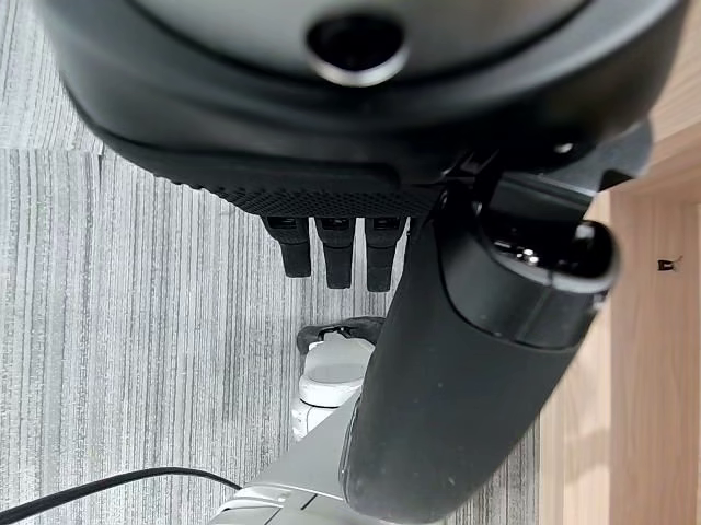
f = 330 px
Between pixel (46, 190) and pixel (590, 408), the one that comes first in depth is pixel (46, 190).
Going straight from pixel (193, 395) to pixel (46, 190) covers 0.394 meters.
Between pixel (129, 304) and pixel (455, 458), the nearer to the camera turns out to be pixel (455, 458).
